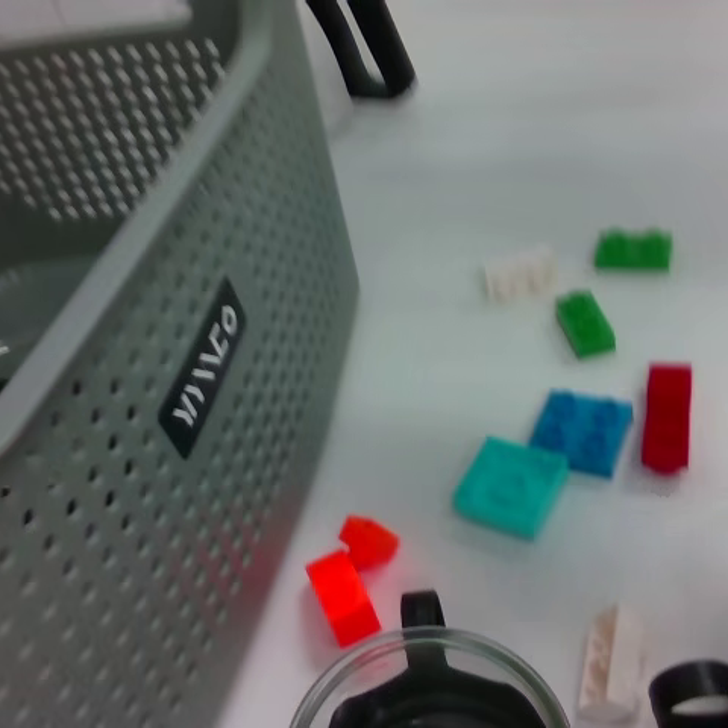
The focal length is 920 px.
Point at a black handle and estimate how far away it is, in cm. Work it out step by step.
Position in the image: (402, 76)
Edge pixels: (335, 56), (396, 28)
Size in pixels = sqrt((396 - 335)**2 + (56 - 28)**2) = 67 px
Physical size ~ 4.0 cm
Distance = focal length * physical size / size in pixels = 920 * 4.0 / 67 = 54.9 cm
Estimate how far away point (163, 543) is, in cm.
25.9
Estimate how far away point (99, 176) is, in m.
0.474
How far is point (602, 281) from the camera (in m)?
0.416
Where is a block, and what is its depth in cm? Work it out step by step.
Position in the image: (510, 489)
Edge pixels: (469, 470), (555, 501)
Size in pixels = sqrt((555 - 469)**2 + (501 - 470)**2) = 91 px
Physical size ~ 3.3 cm
Distance = focal length * physical size / size in pixels = 920 * 3.3 / 91 = 33.4 cm
